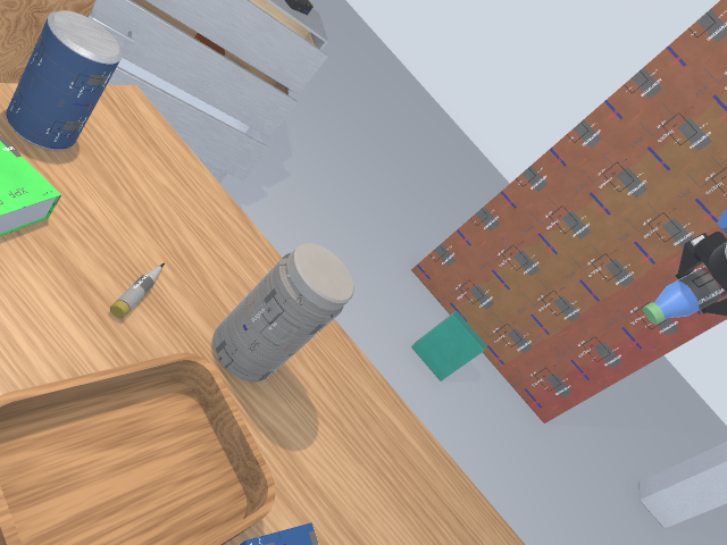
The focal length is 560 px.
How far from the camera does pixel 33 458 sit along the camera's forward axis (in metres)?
0.38

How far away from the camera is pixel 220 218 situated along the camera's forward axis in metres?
0.68

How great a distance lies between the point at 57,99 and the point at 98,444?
1.054 ft

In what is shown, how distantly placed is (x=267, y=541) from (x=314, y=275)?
21.4 cm

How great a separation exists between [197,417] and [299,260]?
0.16 meters

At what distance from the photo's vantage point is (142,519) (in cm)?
40.3

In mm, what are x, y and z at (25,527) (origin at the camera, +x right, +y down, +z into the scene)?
(-213, 161, 353)

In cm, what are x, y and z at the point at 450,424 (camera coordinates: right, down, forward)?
(30.1, 52.4, 194.3)

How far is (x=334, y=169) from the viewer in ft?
8.46

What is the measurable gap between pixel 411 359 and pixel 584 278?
0.75 m

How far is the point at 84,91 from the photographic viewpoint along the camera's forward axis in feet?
1.73

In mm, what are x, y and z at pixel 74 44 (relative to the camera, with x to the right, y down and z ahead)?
(-254, -201, 494)

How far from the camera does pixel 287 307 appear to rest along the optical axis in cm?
48.5

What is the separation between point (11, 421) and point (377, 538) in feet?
1.10

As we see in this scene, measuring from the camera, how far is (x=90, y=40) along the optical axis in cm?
51.2

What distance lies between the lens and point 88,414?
0.42 meters

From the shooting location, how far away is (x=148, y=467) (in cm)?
43.0
